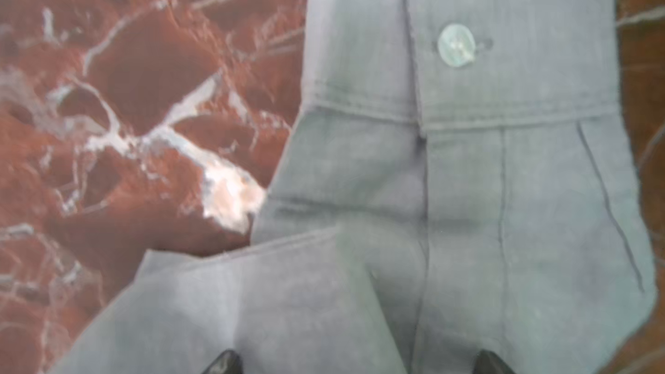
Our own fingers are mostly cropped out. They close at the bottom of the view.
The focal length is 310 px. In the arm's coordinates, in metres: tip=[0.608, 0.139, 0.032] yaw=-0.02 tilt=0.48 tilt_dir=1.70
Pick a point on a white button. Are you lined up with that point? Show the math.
White button: pixel (455, 45)
Where the gripper would land: (353, 339)
Error right in the image: about 0.034 m
Error up in the image: about 0.093 m
Image right, in the arm's axes = (cos(yaw), sin(yaw)) = (cos(-0.02), sin(-0.02)) = (1.000, -0.020)
Image up, in the arm's axes = (-sin(yaw), cos(yaw)) = (0.020, 1.000)
Move = error right * image right + error up * image up = 0.034 * (1.000, -0.020) + 0.093 * (0.020, 1.000) = (0.036, 0.092) m
Target = tip + move = (0.608, 0.139) + (0.036, 0.092) = (0.644, 0.231) m
Distance to move = sqrt(0.036^2 + 0.092^2) = 0.099 m
Lined up (within 0.02 m)? 0.099 >= 0.02, so no
